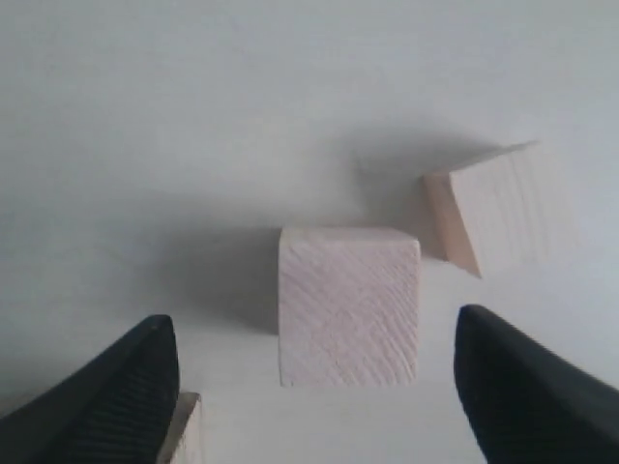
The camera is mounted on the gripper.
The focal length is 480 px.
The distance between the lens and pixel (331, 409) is nine inches.
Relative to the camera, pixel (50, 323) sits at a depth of eight inches.
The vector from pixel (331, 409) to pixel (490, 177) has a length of five inches.
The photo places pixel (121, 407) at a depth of three inches.
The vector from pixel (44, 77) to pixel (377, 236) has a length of six inches.
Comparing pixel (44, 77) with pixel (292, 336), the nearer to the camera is pixel (292, 336).
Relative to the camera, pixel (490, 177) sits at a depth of seven inches.
